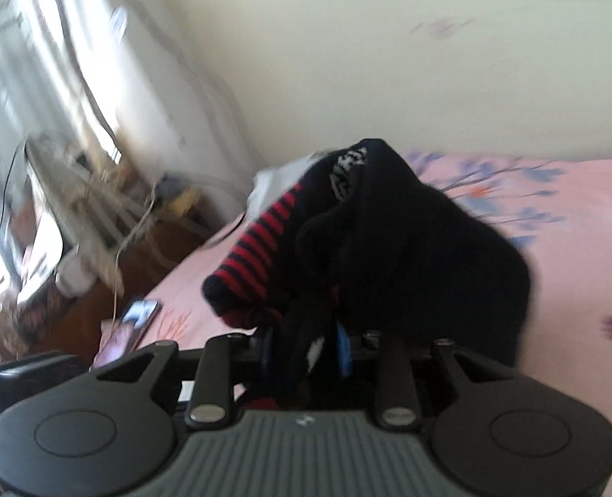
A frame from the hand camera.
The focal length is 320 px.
So how far away from us is the point at (x=544, y=158) in this picture, in meters?
0.349 metres
Judging from the image, how far is the point at (x=226, y=187) from the point at (x=105, y=357), in meters?
0.515 metres
Depth estimate for the point at (x=282, y=82), please. Give it in meters.
0.579 metres
